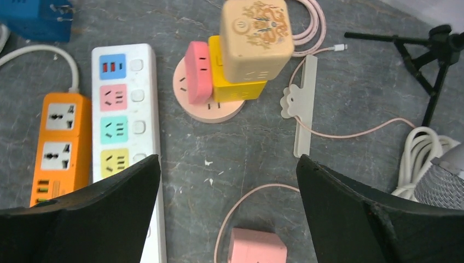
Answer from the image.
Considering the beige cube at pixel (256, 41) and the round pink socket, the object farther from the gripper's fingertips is the round pink socket.
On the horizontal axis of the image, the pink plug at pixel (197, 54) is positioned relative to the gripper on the left.
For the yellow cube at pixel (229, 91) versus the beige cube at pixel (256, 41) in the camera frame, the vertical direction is down.
